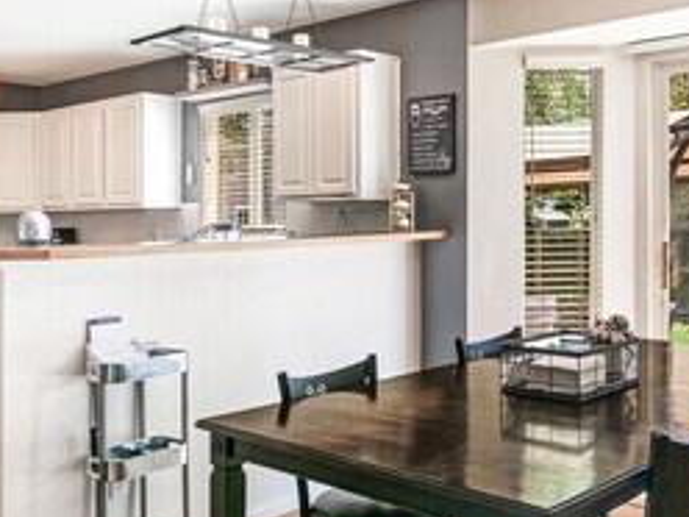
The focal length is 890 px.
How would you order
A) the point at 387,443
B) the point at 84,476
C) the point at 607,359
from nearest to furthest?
the point at 387,443
the point at 607,359
the point at 84,476

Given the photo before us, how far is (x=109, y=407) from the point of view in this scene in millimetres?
3424

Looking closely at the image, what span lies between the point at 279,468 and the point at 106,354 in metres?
1.28

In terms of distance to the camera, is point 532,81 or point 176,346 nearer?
point 176,346

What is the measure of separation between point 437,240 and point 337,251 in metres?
0.67

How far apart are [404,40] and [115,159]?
266cm

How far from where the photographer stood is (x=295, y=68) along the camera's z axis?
13.0 feet

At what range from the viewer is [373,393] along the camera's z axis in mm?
2705

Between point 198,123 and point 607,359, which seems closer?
point 607,359

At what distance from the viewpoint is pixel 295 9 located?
5.03 metres

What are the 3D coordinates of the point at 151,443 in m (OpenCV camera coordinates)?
(-0.73, 0.70, 3.44)

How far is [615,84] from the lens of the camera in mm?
4497

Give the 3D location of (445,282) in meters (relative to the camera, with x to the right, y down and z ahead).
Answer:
(0.54, 0.12, 4.67)

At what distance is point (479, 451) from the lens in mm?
2085

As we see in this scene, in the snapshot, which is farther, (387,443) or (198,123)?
(198,123)

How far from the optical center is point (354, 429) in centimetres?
232

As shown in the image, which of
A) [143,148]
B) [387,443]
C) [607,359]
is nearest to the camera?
[387,443]

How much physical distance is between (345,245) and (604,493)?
98.8 inches

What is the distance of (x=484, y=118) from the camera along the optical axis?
4.54 metres

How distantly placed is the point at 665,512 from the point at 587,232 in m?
2.76

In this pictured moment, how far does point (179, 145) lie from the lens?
6.53m

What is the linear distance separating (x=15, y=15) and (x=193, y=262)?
2.36 meters

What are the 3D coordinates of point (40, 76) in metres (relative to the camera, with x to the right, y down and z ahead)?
(-2.48, -1.50, 7.26)
